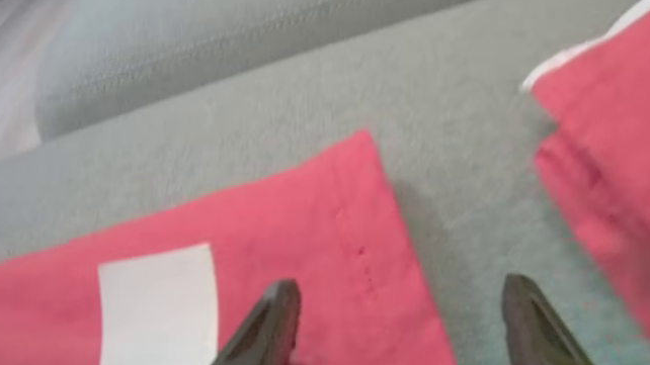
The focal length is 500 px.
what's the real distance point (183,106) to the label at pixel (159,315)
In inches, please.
7.2 inches.
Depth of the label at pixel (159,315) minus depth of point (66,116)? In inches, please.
-14.0 inches.
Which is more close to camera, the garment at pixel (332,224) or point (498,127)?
The garment at pixel (332,224).
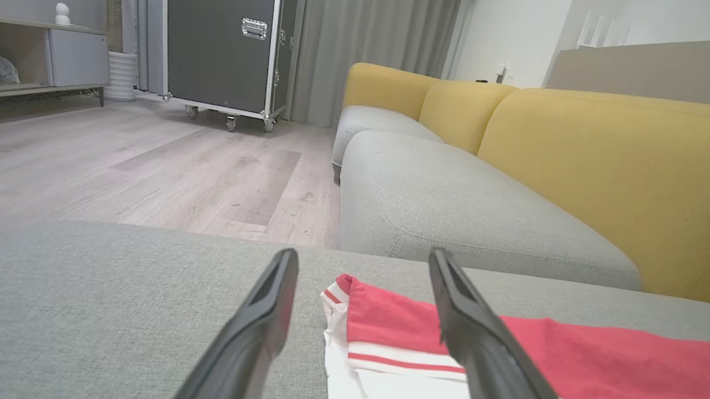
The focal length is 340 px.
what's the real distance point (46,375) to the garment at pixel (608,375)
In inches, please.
13.8 inches.
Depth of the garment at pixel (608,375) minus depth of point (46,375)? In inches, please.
1.9 inches.
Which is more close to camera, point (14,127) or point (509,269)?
Point (509,269).
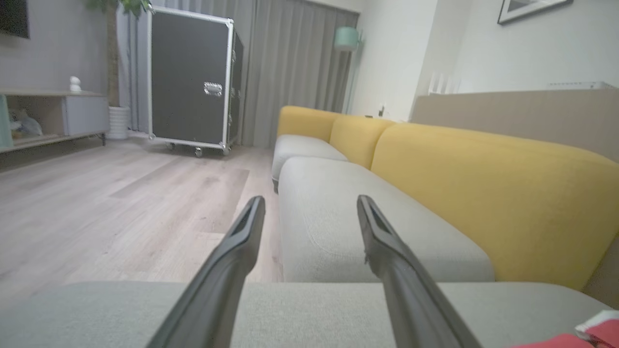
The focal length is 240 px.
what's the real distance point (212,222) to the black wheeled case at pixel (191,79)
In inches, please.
62.1 inches.
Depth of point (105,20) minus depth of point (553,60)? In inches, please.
53.8 inches.
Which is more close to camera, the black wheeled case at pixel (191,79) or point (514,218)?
Point (514,218).
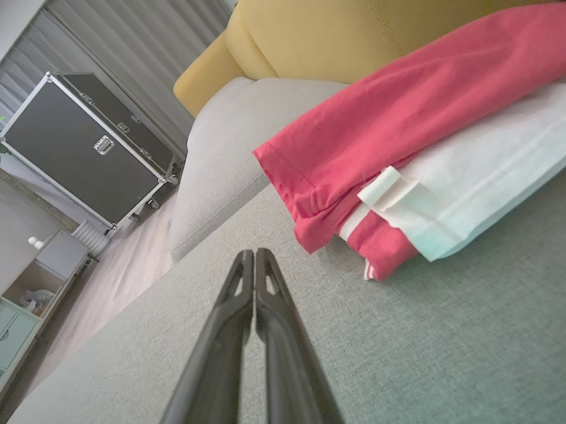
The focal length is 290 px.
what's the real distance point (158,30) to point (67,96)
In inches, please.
54.4 inches.
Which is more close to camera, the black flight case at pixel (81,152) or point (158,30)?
The black flight case at pixel (81,152).
